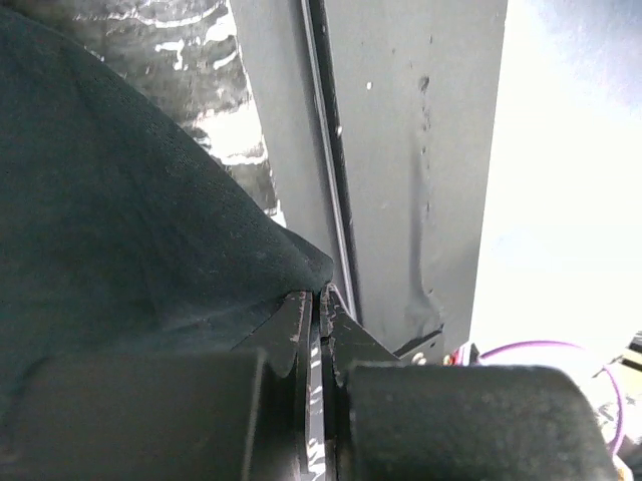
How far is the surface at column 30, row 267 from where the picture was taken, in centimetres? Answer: About 17.9 cm.
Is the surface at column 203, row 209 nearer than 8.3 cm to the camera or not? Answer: No.
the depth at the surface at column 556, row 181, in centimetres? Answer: About 35.2 cm.
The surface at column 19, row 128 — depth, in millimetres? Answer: About 150 mm.
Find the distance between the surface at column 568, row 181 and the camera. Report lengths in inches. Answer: About 14.2 in.
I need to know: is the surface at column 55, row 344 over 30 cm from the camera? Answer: No.
